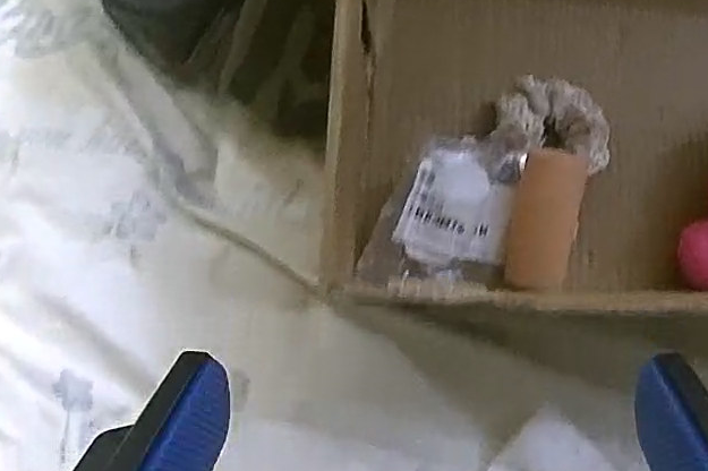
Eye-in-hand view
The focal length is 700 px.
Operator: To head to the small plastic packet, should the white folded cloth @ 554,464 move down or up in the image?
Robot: up
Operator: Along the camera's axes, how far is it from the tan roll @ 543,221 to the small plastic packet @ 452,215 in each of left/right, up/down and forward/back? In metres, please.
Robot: left: 0.03 m; up: 0.00 m; back: 0.00 m
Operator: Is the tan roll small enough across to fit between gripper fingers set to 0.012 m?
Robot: no
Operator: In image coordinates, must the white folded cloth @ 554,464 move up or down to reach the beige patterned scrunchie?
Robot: up
